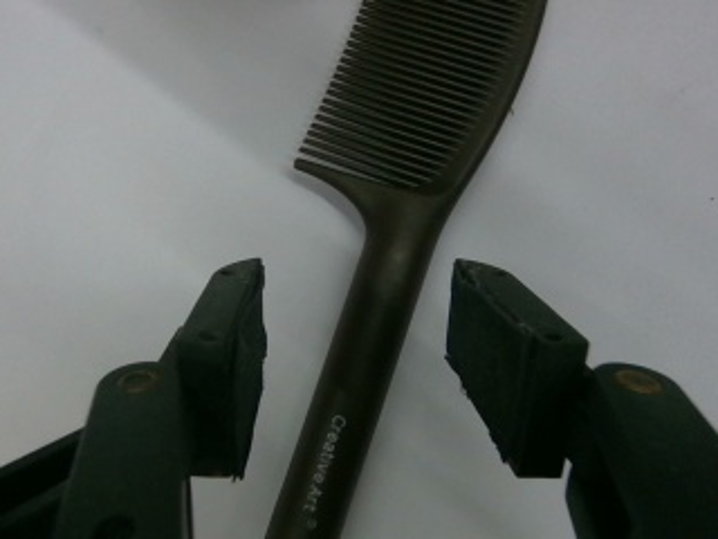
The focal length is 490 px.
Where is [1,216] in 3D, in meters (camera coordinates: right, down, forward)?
(-0.105, -0.015, 0.133)

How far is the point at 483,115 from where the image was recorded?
13.9cm

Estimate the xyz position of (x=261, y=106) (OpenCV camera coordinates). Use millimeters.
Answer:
(-29, -48, 141)

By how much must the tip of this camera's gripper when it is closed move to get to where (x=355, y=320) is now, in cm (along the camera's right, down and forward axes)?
(0.0, 0.5, 1.7)

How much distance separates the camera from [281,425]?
0.460 feet

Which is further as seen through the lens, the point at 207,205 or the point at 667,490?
the point at 207,205

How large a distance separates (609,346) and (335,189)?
0.09 meters

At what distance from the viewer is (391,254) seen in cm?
13.0

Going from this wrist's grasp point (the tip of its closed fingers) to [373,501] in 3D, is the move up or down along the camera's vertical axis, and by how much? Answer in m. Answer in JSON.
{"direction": "down", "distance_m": 0.059}

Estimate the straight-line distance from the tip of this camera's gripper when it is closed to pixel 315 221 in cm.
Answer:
3.9

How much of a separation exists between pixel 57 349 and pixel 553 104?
0.535ft

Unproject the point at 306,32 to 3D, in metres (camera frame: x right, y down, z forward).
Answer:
(-0.016, -0.070, 0.143)

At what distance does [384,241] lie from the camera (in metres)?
0.13

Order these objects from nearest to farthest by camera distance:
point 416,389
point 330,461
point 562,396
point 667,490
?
point 667,490, point 562,396, point 330,461, point 416,389

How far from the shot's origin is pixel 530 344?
7.6cm

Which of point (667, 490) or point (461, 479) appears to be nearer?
point (667, 490)

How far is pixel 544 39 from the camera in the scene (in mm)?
151

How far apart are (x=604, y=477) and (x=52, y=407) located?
0.14 metres

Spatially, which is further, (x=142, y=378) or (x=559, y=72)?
(x=559, y=72)

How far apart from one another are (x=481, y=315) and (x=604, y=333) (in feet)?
0.26

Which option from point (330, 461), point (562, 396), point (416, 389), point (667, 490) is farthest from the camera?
point (416, 389)

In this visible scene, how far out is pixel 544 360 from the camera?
0.07m

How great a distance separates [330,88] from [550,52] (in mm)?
67

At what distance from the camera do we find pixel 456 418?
0.15 metres

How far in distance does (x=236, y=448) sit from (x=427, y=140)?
9.7cm

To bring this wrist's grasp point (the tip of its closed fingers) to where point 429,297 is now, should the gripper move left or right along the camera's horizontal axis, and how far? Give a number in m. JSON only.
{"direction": "right", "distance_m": 0.022}

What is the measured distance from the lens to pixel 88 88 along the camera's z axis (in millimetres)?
136
